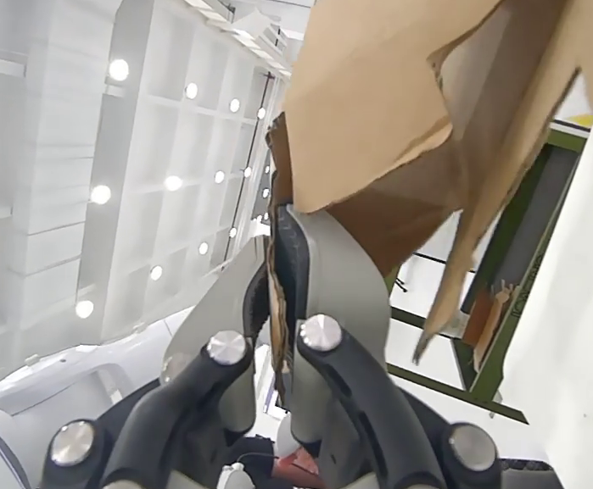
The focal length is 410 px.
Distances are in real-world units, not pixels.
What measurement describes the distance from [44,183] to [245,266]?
4.953m

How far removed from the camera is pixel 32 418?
0.397 m

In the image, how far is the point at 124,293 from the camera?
19.135 feet

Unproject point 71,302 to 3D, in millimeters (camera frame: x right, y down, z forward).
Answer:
(-2833, 720, 4952)

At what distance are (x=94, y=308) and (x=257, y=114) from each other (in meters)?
4.474

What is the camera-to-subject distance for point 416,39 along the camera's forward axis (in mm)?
94

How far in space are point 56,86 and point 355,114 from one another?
4.949 meters

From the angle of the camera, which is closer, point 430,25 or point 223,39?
point 430,25

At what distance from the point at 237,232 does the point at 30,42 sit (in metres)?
4.453

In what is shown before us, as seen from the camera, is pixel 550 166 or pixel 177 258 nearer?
pixel 550 166

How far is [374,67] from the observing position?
100 millimetres

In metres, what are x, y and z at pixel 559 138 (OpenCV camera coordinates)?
(0.516, -0.211, 0.795)

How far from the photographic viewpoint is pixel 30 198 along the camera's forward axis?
4.135m

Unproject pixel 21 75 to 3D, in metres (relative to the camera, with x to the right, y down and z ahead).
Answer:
(-2.876, -1.752, 3.998)

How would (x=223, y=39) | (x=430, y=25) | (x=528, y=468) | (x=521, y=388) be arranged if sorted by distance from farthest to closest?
(x=223, y=39) → (x=528, y=468) → (x=521, y=388) → (x=430, y=25)

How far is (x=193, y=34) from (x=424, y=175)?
6.554 metres

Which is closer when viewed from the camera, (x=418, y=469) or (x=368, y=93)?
(x=418, y=469)

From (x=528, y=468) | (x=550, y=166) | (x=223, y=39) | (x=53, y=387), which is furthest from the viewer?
(x=223, y=39)

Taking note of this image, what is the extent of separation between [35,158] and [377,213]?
16.012 ft

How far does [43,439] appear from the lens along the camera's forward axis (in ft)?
1.294

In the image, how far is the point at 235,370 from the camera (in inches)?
3.25

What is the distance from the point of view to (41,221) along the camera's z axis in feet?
14.134

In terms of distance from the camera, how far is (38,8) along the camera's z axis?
389.2 centimetres
